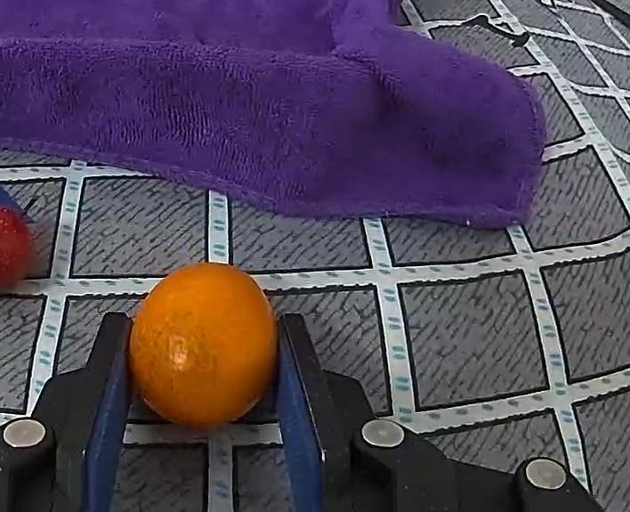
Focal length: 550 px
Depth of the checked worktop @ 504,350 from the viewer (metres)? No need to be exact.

about 0.13 m

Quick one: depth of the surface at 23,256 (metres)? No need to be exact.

about 0.12 m

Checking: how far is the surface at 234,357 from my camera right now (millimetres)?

about 100 mm

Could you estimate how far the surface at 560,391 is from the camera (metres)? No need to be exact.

about 0.13 m

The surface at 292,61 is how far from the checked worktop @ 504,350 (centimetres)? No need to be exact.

about 9 cm

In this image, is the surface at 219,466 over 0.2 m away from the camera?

no

